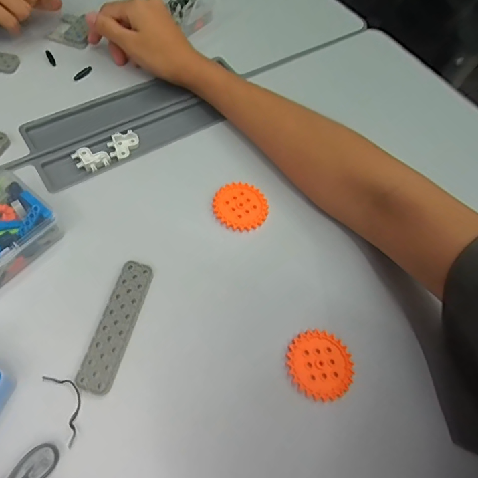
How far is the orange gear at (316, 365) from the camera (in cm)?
28.2
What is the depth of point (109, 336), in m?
0.279
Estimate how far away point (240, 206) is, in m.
0.341
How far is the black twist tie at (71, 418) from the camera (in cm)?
25.3
